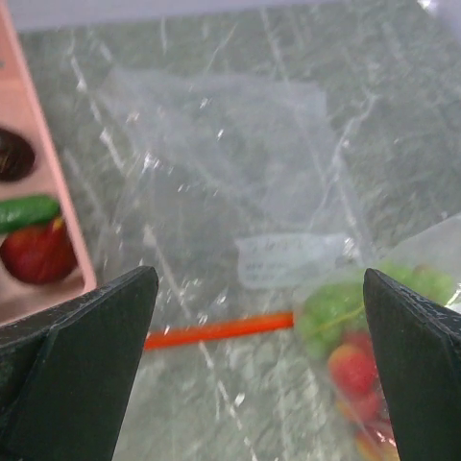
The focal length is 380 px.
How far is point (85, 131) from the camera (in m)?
0.377
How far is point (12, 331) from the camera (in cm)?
8.0
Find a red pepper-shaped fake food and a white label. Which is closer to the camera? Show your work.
Red pepper-shaped fake food: at (36, 254), depth ~ 27.1 cm
White label: at (273, 259), depth ~ 36.9 cm
Comparison: 27.1 < 36.9
Answer: red pepper-shaped fake food
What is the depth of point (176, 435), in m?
0.283
